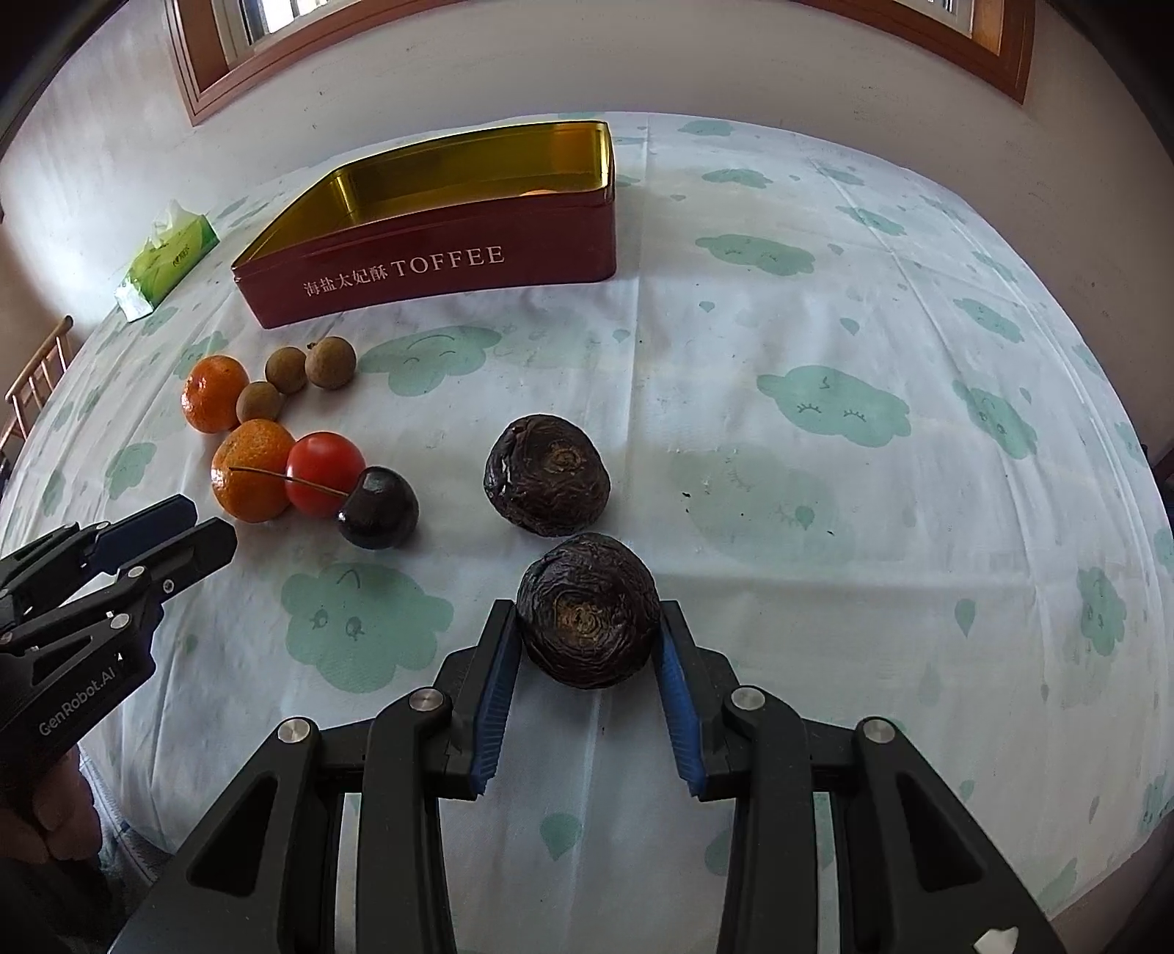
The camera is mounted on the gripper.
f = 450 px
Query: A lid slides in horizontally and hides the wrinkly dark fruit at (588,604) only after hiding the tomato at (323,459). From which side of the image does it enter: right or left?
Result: left
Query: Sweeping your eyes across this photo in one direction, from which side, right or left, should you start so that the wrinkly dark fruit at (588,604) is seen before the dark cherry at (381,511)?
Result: right
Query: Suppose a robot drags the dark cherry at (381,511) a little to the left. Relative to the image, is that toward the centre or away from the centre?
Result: away from the centre
